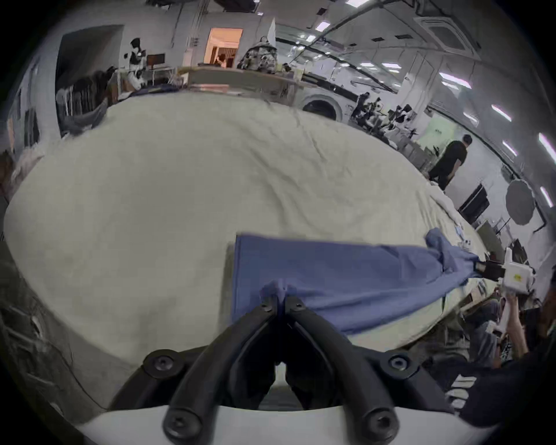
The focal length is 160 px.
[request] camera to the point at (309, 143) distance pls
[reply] About 43.7 centimeters
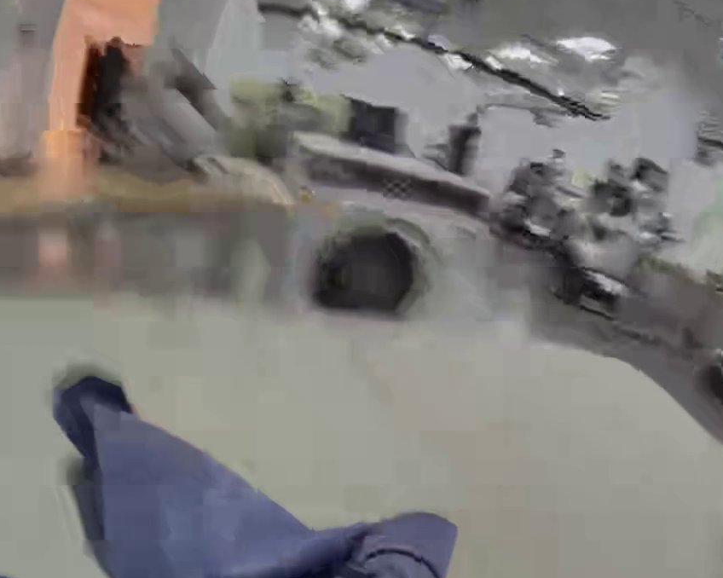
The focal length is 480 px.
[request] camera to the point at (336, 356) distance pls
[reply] About 72.9 centimeters
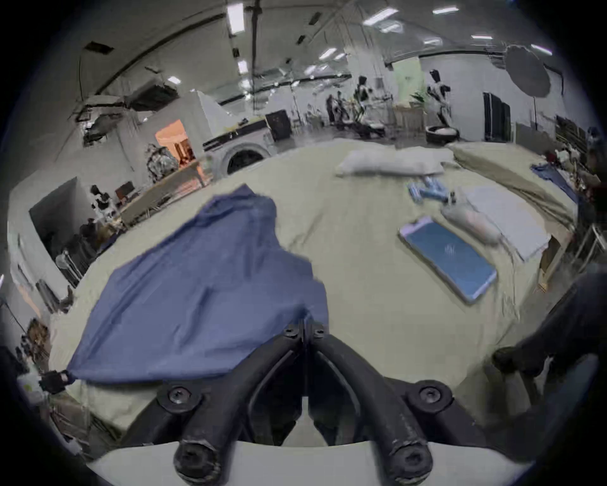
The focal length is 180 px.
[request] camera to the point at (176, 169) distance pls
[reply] About 108.5 centimeters
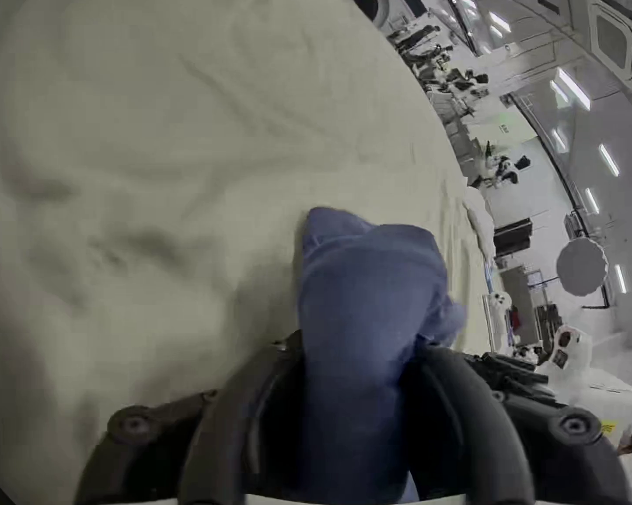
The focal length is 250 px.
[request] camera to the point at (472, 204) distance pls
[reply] About 64.6 centimeters
